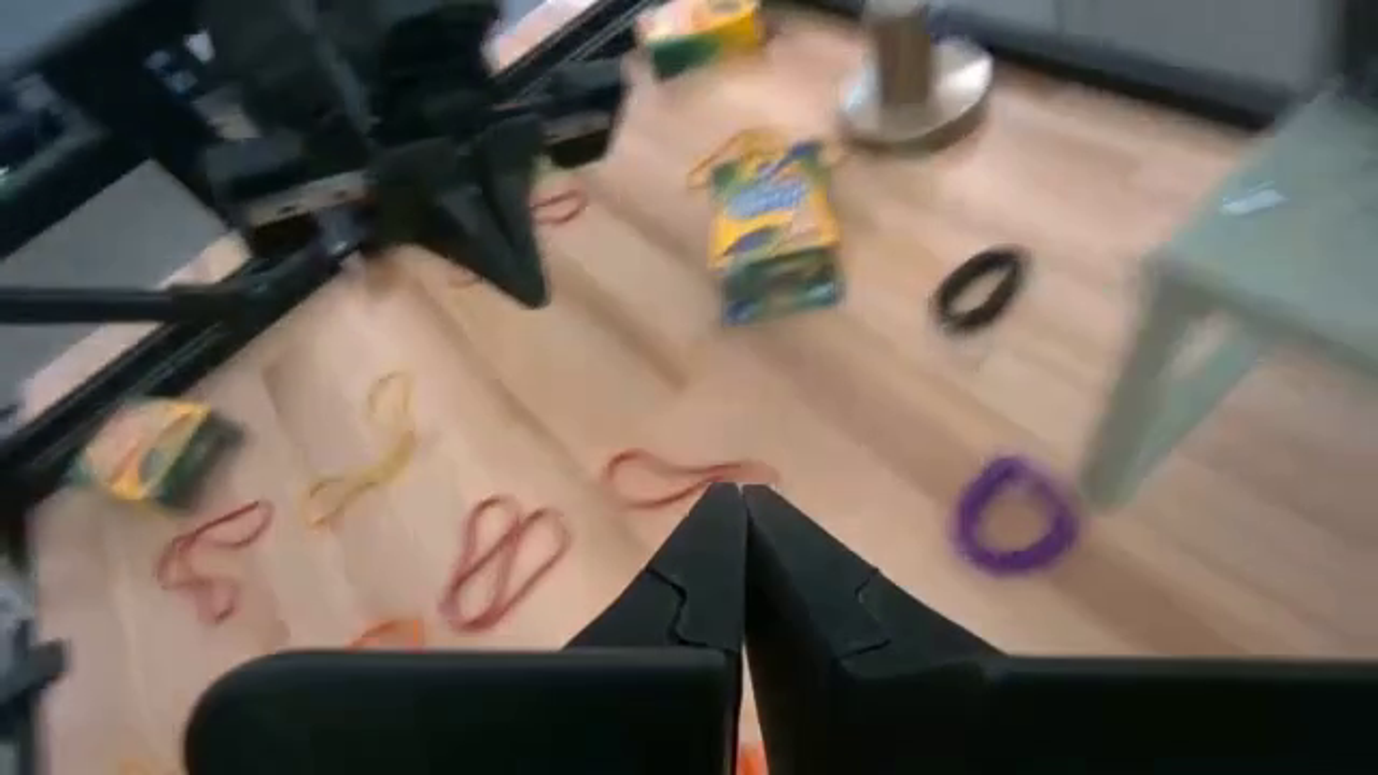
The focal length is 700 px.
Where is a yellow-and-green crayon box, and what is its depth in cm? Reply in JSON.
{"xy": [771, 255], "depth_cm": 40.4}
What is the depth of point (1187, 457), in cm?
29.7
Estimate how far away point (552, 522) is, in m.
0.379
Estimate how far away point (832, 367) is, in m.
0.379
